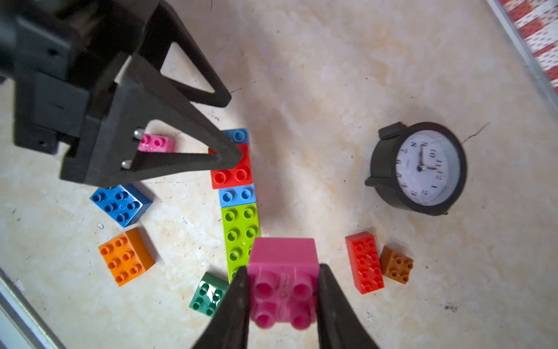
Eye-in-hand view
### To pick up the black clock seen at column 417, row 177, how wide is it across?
Looks like 11.7 centimetres.

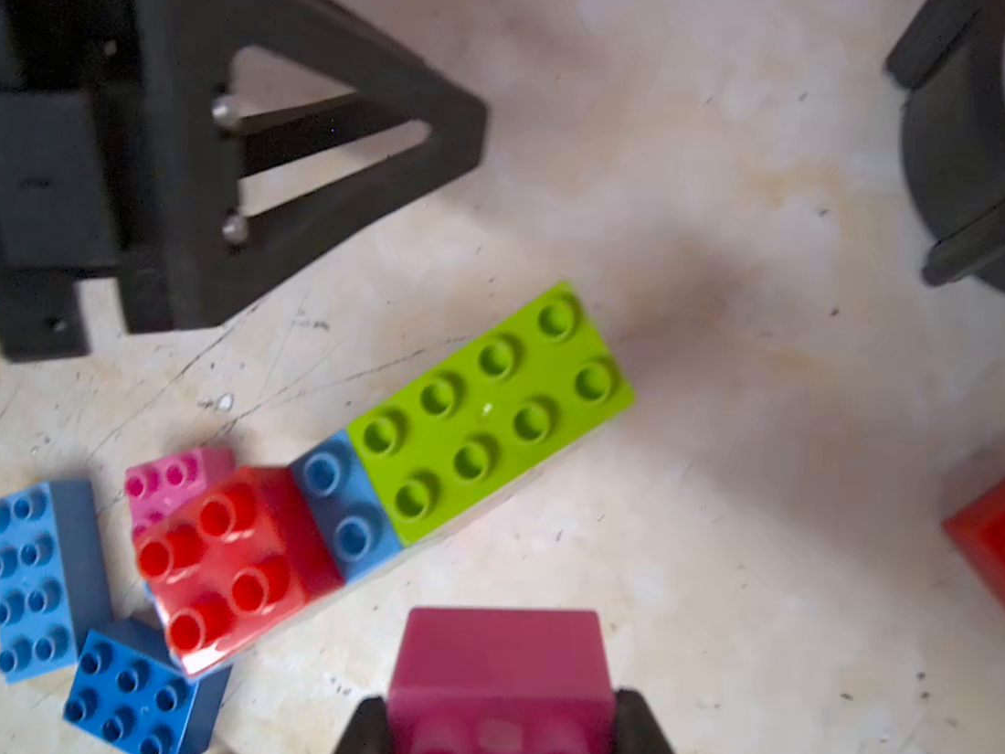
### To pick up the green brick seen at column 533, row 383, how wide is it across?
Looks like 3.0 centimetres.

